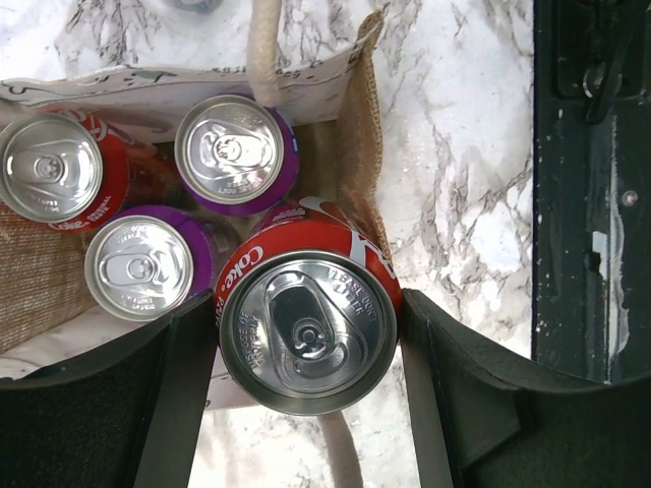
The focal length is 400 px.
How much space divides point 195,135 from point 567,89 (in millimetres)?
293

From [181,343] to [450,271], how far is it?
0.260 metres

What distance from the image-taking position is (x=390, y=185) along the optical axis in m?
0.319

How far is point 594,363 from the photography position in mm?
338

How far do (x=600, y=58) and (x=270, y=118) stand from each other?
0.938 feet

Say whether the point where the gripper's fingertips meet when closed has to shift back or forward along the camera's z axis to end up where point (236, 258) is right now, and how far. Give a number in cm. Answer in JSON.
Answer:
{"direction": "back", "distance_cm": 2.3}

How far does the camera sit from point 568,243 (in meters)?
0.330

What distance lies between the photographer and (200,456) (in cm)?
4.2

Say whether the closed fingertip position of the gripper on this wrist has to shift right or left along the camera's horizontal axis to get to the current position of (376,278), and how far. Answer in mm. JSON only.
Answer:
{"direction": "right", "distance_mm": 21}

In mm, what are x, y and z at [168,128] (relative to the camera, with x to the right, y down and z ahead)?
(-110, -83, 272)

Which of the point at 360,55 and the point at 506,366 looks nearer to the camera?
the point at 506,366

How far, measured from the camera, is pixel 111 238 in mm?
198

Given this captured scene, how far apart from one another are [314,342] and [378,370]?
3.7 cm

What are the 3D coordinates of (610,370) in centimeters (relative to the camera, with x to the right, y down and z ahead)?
(23.9, 10.3, 33.4)

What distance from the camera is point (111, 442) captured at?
30 millimetres

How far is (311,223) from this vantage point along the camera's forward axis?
0.127 meters

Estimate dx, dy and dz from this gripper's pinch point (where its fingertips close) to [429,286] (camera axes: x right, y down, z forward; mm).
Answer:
(89, 12, 177)

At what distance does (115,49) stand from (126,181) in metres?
0.158

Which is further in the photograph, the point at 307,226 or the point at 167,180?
the point at 167,180

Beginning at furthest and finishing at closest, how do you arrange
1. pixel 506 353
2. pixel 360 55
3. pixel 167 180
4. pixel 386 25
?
pixel 386 25, pixel 167 180, pixel 360 55, pixel 506 353

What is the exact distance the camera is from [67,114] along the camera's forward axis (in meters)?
0.193

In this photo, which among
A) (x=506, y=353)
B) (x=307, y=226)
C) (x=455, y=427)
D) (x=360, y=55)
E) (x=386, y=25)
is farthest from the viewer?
(x=386, y=25)

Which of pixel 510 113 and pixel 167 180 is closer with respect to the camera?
pixel 167 180

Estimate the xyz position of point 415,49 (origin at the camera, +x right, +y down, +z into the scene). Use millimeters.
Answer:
(68, -158, 313)

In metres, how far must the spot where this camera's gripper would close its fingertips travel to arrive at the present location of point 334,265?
0.034

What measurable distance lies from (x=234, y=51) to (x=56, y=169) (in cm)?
17.1

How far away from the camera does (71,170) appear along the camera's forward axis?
195mm
